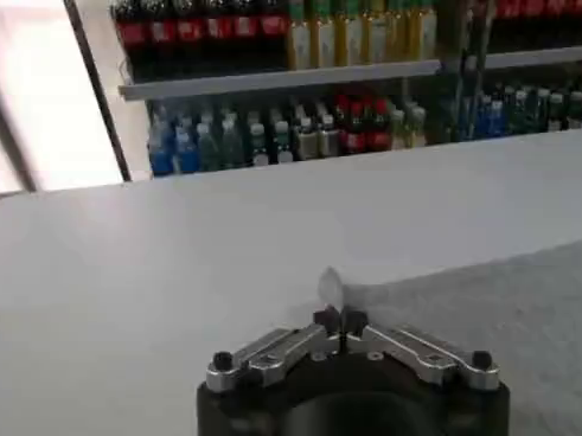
How far is the spot at pixel (466, 123) from where the picture was taken? In mm, please. 1110 millimetres
How far back from the lens is the spot at pixel (304, 267)? In mm, please. 263 millimetres
The spot at pixel (106, 64) is how far from the camera? In mm, please. 1355 millimetres
